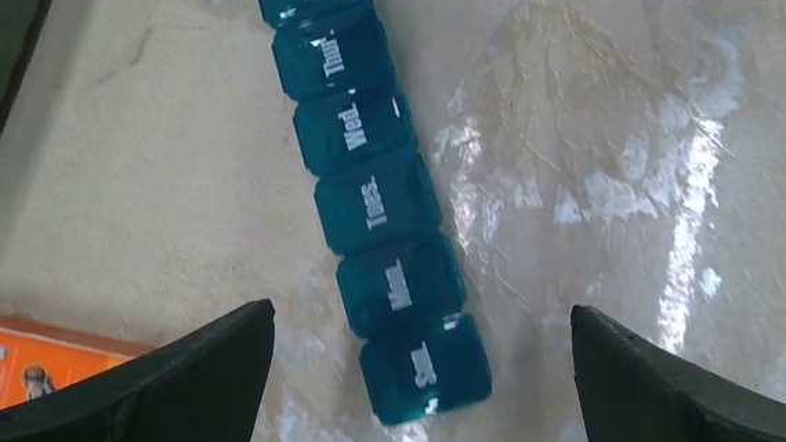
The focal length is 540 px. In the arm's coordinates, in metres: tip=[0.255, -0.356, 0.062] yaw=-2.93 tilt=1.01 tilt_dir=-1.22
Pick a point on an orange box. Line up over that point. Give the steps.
Orange box: at (44, 358)
Spot straight below the gripper: (440, 320)
Gap right in the image ≈ -0.143 m
Gap up in the image ≈ -0.014 m
Image right, in the arm's axes = (cos(yaw), sin(yaw)) = (cos(-2.93), sin(-2.93)) = (-0.978, -0.210)
Image up, in the arm's axes = (-sin(yaw), cos(yaw)) = (0.210, -0.978)
Move = gap right × image right + gap up × image up = -0.143 × (-0.978, -0.210) + (-0.014) × (0.210, -0.978) = (0.137, 0.044) m
Goal = tip + move = (0.255, -0.356) + (0.137, 0.044) = (0.392, -0.312) m
Length of the move = √(0.137² + 0.044²) = 0.144 m
Lined up already (within 0.02 m)? 0.144 ≥ 0.02, so no
